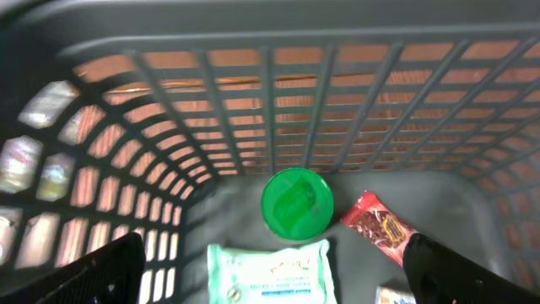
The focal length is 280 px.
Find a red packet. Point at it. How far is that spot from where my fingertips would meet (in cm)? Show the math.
Where the fingertips would meet: at (269, 249), depth: about 9.5 cm
Red packet: at (383, 228), depth: about 29.8 cm
Ahead = object depth - fingertip depth = 29.8 - 9.5 = 20.3 cm
Right of the fingertips: about 12.2 cm
Down from the fingertips: about 4.9 cm
Distance = sqrt(ahead^2 + right^2 + down^2) = sqrt(20.3^2 + 12.2^2 + 4.9^2) = 24.2 cm
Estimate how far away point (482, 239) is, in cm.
30.6
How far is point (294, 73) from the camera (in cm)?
16.6
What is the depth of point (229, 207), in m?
0.33
